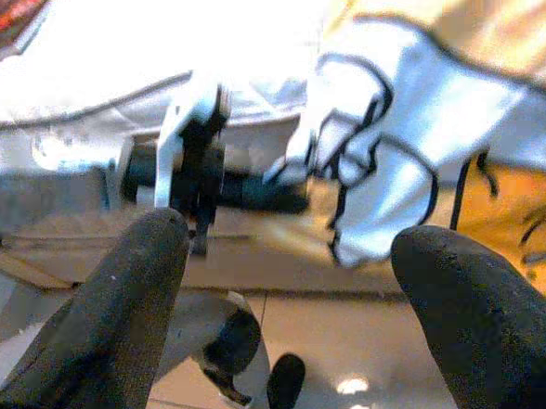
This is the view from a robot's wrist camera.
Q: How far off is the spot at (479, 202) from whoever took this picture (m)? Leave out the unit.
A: 0.321
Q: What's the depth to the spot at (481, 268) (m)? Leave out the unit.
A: 0.074
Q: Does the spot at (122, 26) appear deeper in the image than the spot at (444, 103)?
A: yes
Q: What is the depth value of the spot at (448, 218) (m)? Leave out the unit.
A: 0.331
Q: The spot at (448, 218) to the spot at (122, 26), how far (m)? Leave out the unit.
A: 0.454
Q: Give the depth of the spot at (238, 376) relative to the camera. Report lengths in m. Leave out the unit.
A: 0.515
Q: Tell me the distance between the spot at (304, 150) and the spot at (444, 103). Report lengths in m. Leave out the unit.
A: 0.108
